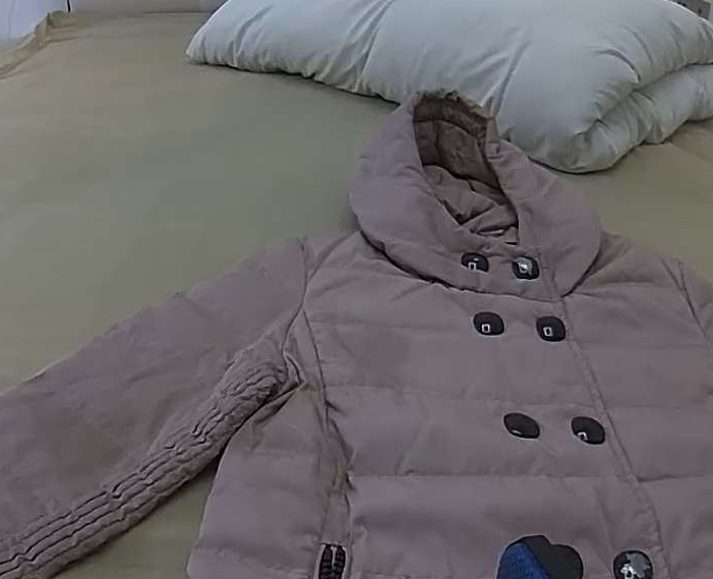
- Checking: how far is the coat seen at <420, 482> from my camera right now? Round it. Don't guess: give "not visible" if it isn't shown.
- Around 34 cm.
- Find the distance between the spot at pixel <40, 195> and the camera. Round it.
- The camera is 68 cm from the spot at pixel <40, 195>.
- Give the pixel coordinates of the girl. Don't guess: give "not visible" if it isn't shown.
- not visible
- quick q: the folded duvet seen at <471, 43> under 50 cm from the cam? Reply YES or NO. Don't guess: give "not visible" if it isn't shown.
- NO
